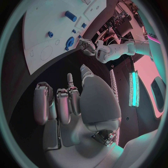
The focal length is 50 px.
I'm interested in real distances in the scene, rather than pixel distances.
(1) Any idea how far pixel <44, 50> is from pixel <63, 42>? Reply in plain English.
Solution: My estimate is 4.4 inches.
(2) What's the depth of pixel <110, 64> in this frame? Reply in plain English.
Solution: Roughly 95.7 inches.
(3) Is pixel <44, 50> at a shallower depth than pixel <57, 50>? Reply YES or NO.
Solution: YES
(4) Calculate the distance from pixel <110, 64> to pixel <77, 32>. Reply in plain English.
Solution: 112.8 inches or so.
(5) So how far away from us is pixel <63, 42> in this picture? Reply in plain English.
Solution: 8.0 inches, roughly.
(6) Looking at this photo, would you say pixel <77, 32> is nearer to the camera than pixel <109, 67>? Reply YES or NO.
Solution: YES
